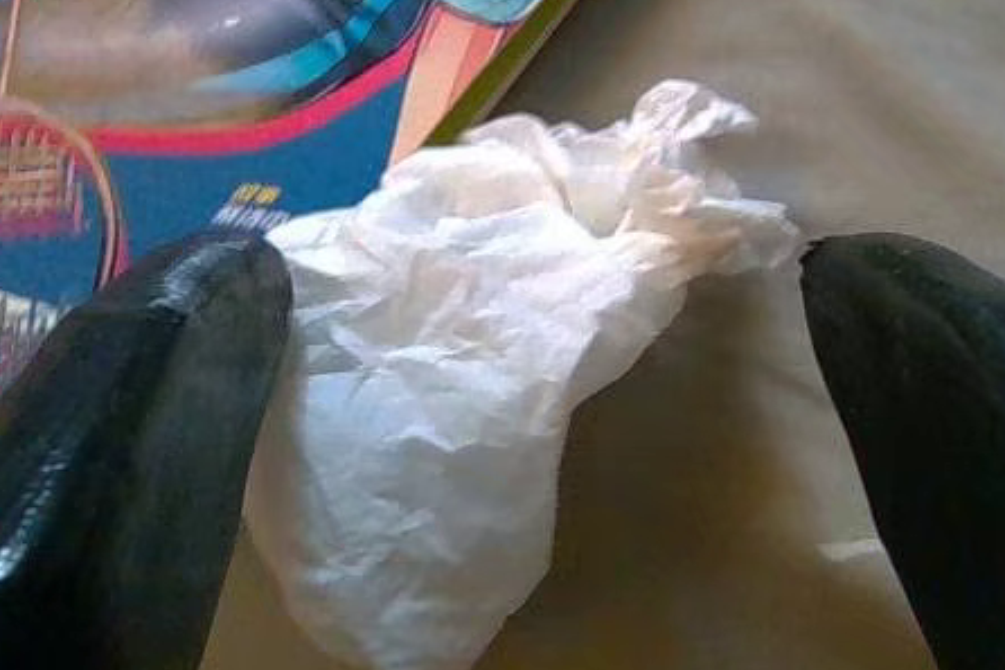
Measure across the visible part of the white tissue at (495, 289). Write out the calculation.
True size ≈ 6.3 cm
Edges: (278, 577), (622, 122)
Apparent size = √((622 − 278)² + (577 − 122)²) = 570 px
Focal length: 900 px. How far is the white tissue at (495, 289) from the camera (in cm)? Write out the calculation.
Depth = focal length × true size ÷ apparent size = 900 × 6.3 ÷ 570 = 9.9 cm
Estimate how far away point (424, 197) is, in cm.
10.3
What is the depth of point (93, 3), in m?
0.12
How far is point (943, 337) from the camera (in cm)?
7.3
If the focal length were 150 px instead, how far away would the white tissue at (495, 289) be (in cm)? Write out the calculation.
Depth = focal length × true size ÷ apparent size = 150 × 6.3 ÷ 570 = 1.7 cm
